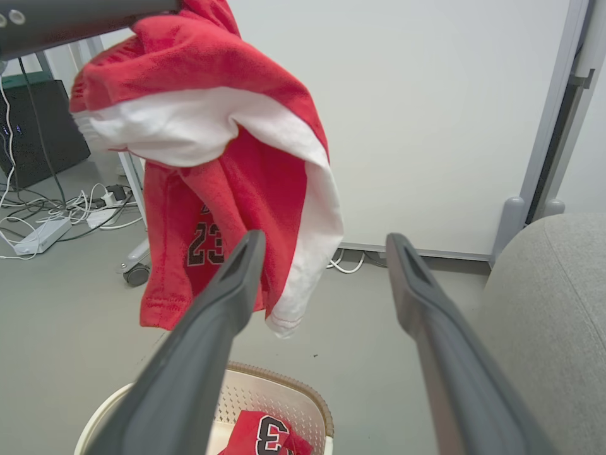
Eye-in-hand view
What depth does the camera see the basket at <279, 380> at?

0.423 m.

Does this frame include the black box? True or false?

True.

If I'm looking through this camera, how far away is the spot at <192, 93>?

0.123 m.

Say the depth of the hanging garment at <230, 126>.

0.134 m.

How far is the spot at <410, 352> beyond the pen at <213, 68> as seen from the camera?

Not found.

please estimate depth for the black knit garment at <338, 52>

No black knit garment in this image.

